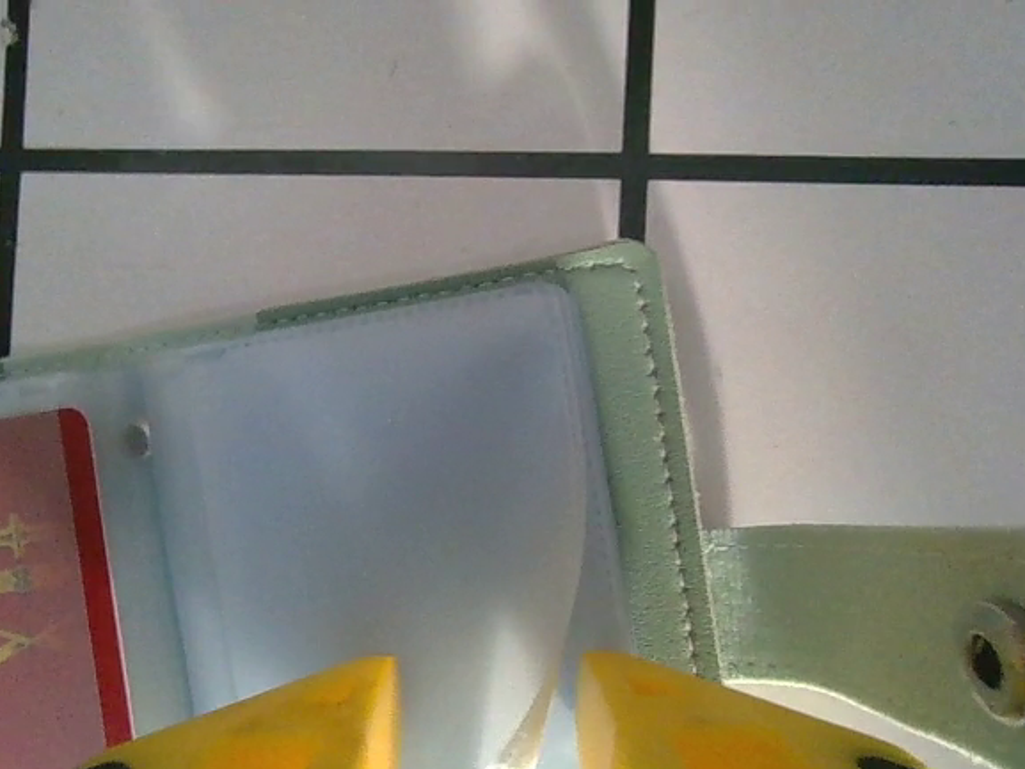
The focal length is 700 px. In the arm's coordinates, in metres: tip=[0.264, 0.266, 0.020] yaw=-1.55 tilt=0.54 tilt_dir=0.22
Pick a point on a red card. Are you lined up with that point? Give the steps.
Red card: pixel (2, 586)
Spot straight below the gripper: (494, 671)
Gap right in the image ≈ -0.068 m
Gap up in the image ≈ 0.013 m
Image right, in the arm's axes = (cos(yaw), sin(yaw)) = (cos(-1.55), sin(-1.55)) = (0.021, -1.000)
Image up, in the arm's axes = (-sin(yaw), cos(yaw)) = (1.000, 0.021)
Move = gap right × image right + gap up × image up = -0.068 × (0.021, -1.000) + 0.013 × (1.000, 0.021) = (0.012, 0.068) m
Goal = tip + move = (0.264, 0.266) + (0.012, 0.068) = (0.276, 0.334) m
Distance to move = √(0.012² + 0.068²) = 0.069 m
Lined up (within 0.02 m)? 0.069 ≥ 0.02, so no
